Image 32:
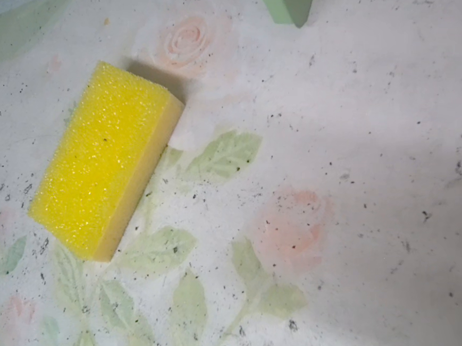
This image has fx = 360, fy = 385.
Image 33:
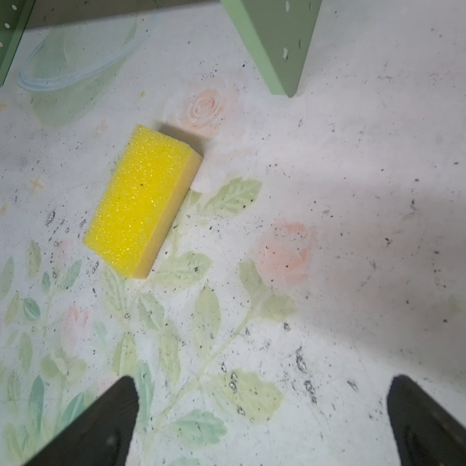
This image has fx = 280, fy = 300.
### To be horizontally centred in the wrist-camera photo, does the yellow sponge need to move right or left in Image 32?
right

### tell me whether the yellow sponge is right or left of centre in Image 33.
left

